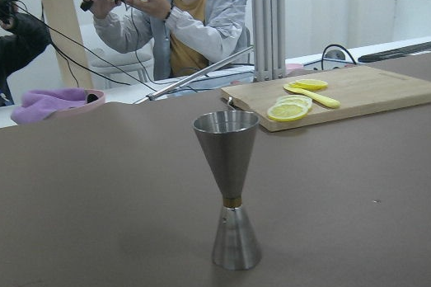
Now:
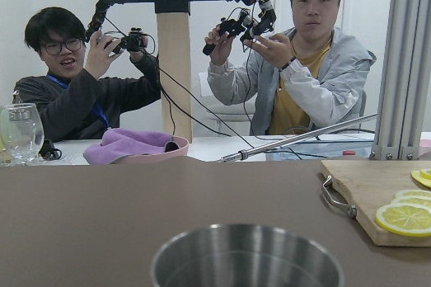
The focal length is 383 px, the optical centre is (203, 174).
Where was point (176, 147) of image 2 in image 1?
[96, 97]
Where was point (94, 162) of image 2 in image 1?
[24, 122]
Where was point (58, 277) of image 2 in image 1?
[71, 191]
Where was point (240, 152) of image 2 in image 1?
[147, 97]
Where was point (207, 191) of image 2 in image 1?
[144, 123]
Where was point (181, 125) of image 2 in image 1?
[82, 80]
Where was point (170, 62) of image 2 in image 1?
[58, 19]
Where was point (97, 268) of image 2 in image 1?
[96, 181]
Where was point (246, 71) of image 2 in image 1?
[133, 21]
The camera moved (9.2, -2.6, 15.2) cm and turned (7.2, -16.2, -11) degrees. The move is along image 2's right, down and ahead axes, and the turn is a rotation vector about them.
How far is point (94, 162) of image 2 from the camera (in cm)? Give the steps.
Match in image 1: (24, 122)
Lens distortion: small
With the camera's turn undone = (24, 122) rotated by (-7.2, 16.2, 11) degrees = (152, 152)
Shift in x = 152 - 94 = 58 px
Pixels from centre = 152 - 203 = -51 px
Depth = (focal length · move right - pixels from centre · move ahead) / shift = (383 · 9.2 - (-51) · 15.2) / 58 = (3523.6 - (-775.2)) / 58 = 4298.8 / 58 = 74.1 cm
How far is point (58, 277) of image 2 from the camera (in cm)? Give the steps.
Match in image 1: (71, 191)
Lens distortion: small
With the camera's turn undone = (71, 191) rotated by (-7.2, 16.2, 11) degrees = (178, 223)
Shift in x = 178 - 58 = 120 px
Pixels from centre = 178 - 203 = -25 px
Depth = (focal length · move right - pixels from centre · move ahead) / shift = (383 · 9.2 - (-25) · 15.2) / 120 = (3523.6 - (-380)) / 120 = 3903.6 / 120 = 32.5 cm
